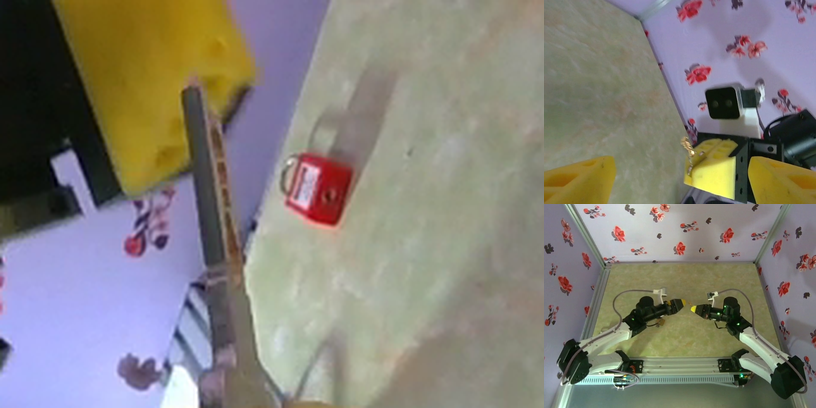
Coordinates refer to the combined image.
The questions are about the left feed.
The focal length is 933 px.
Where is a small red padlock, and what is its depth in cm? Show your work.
Position in the image: (311, 185)
Opposite edges: (305, 218), (324, 159)
Size in pixels = sqrt((324 - 305)**2 + (218 - 159)**2) = 62 px
True size ~ 4.0 cm
Distance from the camera = focal length * true size / size in pixels = 933 * 4.0 / 62 = 60.2 cm
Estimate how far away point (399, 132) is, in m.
0.557
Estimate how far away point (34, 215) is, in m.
0.209
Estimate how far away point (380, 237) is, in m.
0.545
